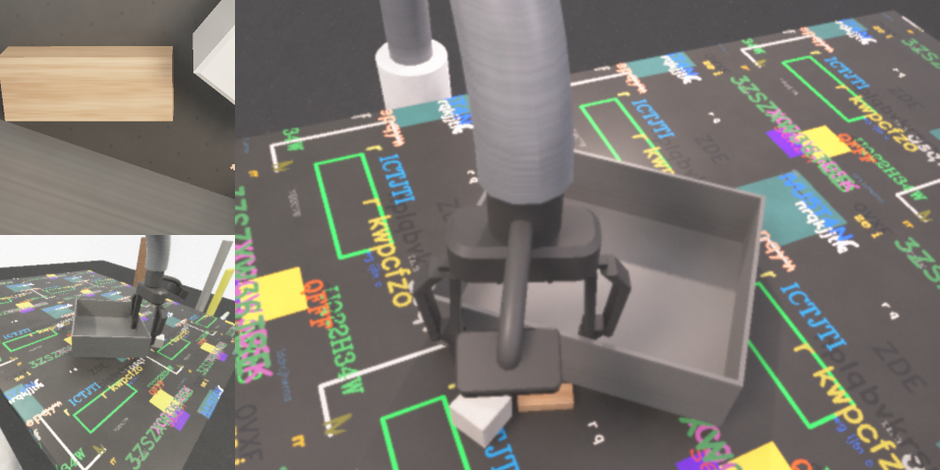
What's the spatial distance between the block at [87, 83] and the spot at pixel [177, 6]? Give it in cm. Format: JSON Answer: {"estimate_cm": 3.2}
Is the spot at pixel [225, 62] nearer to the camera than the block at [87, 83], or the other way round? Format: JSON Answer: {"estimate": "spot at pixel [225, 62]"}
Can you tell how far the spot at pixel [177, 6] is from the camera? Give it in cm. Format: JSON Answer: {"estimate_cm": 15.8}
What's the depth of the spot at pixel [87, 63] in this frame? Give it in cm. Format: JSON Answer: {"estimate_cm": 15.7}
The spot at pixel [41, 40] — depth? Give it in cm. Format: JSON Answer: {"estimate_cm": 16.6}
